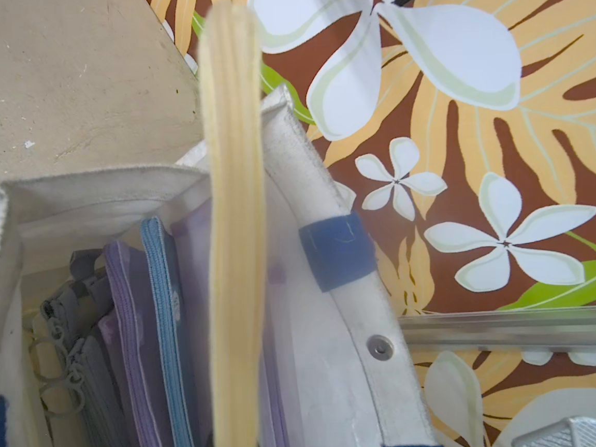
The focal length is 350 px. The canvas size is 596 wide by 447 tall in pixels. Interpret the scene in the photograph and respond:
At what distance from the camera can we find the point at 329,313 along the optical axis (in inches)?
8.80

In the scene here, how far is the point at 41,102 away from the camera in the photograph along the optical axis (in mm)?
293

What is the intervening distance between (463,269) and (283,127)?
369 millimetres

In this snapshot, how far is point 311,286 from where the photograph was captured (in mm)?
219

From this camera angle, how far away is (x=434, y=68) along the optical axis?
0.36 m

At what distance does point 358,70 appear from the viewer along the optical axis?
15.31 inches

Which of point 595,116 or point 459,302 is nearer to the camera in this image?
point 595,116

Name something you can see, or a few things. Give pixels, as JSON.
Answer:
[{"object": "pencil pouch", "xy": [231, 209]}]

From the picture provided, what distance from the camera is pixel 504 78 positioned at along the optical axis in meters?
0.35

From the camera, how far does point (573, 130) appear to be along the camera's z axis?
351mm

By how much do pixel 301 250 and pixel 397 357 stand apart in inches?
3.26

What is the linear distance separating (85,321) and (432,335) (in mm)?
466

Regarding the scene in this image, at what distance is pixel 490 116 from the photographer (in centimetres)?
36.8

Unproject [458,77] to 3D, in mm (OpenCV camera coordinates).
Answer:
(139, -121, 360)

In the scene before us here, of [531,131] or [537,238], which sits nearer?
[531,131]

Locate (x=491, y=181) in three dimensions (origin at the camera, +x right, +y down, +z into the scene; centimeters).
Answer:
(18.7, -3.8, 40.0)

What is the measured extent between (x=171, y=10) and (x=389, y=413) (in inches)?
18.34

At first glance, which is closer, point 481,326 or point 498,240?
point 498,240
